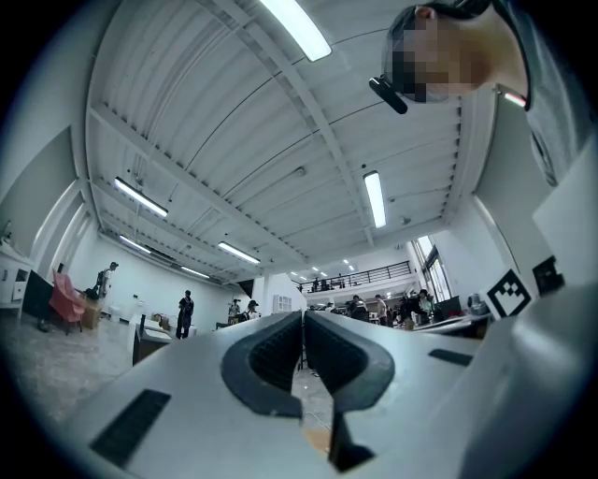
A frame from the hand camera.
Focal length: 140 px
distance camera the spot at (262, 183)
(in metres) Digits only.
2.0
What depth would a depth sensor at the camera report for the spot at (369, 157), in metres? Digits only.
1.6
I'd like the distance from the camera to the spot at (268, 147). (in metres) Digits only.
1.5
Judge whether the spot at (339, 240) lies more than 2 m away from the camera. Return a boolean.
True
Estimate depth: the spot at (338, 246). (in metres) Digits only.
3.6
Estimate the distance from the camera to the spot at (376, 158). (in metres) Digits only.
1.6
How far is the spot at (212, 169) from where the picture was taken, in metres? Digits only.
1.7
